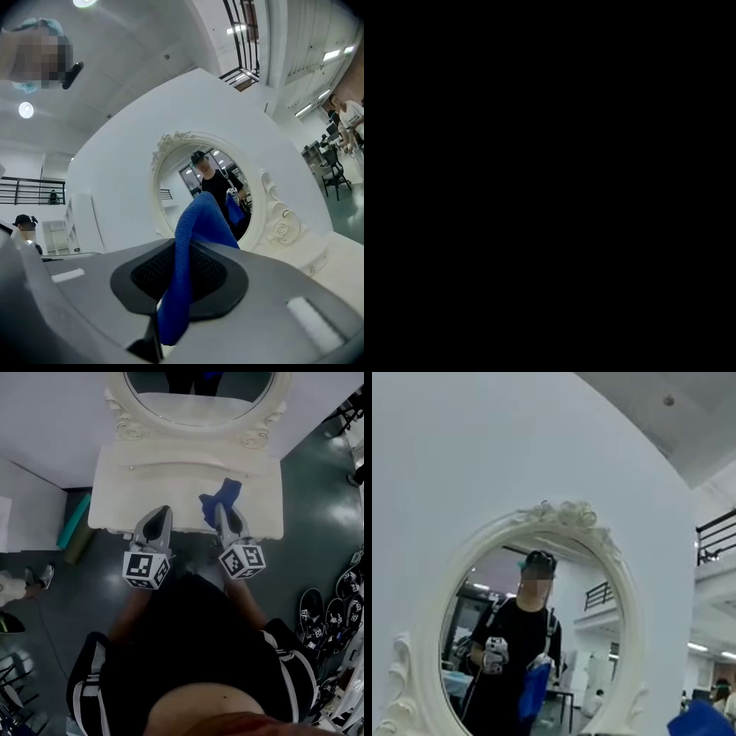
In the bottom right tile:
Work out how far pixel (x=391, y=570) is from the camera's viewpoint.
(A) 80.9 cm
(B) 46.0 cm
(B) 46.0 cm
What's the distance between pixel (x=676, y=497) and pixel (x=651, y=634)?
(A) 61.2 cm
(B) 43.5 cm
(A) 61.2 cm
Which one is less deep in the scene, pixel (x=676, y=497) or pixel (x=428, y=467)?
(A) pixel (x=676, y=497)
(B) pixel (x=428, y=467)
(B) pixel (x=428, y=467)
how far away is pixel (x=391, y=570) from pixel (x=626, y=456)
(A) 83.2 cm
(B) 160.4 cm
(A) 83.2 cm
